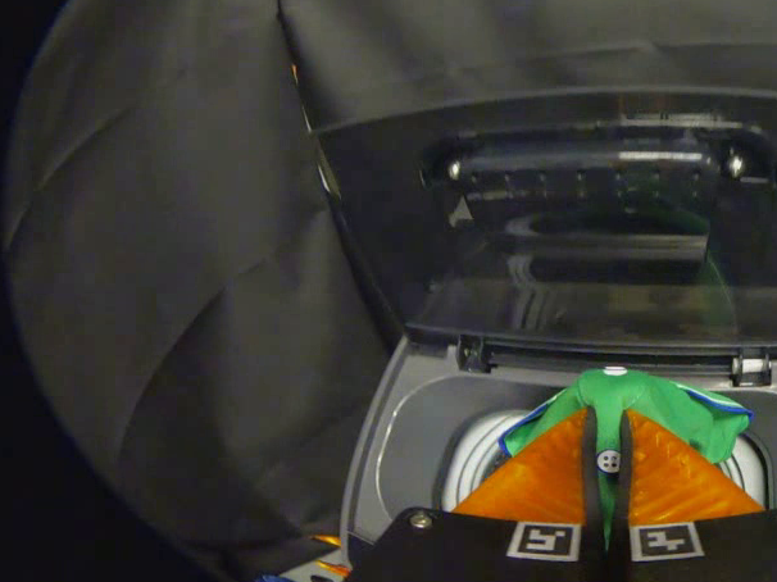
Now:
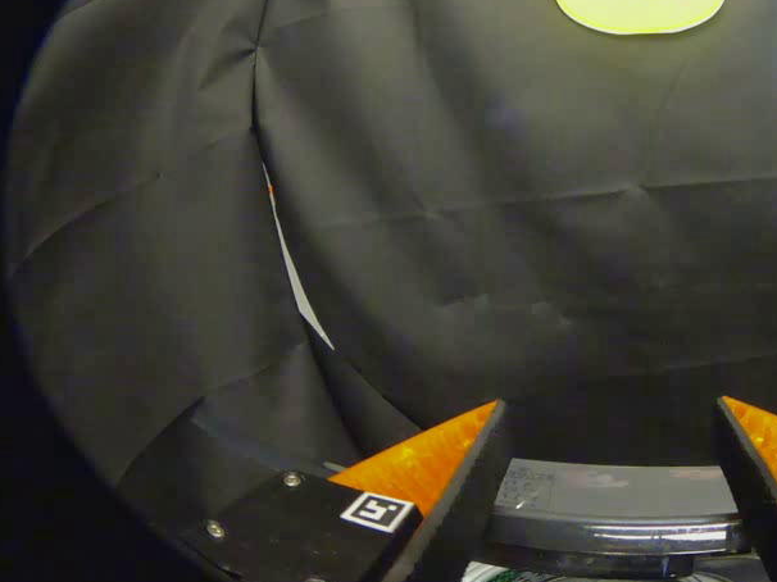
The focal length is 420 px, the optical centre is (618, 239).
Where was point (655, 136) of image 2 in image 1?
[666, 4]
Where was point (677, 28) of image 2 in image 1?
out of view
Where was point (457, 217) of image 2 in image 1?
[477, 77]
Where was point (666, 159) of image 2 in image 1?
[676, 25]
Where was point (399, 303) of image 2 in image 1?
hidden
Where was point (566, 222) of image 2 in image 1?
[580, 80]
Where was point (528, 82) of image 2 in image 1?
out of view
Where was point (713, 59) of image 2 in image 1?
out of view
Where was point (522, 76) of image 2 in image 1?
out of view
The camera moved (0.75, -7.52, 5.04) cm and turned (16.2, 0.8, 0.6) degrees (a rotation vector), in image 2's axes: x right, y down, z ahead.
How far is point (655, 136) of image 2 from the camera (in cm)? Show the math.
In image 1: (666, 4)
Lens distortion: too large to triangulate
Depth by eye ~ 60.8 cm
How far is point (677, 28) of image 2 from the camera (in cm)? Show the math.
In image 1: out of view, so can't triangulate
Depth by eye ~ 56.2 cm
